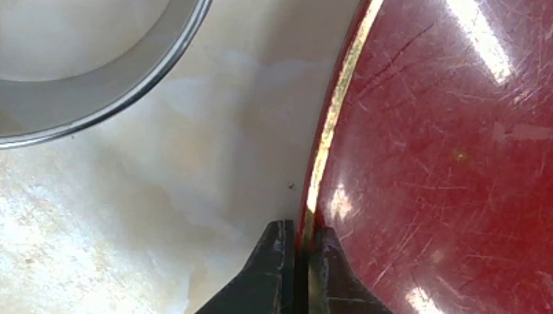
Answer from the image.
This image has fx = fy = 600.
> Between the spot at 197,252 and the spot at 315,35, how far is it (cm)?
6.0 centimetres
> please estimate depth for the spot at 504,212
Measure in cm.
15.9 centimetres
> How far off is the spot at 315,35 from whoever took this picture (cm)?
13.5 centimetres
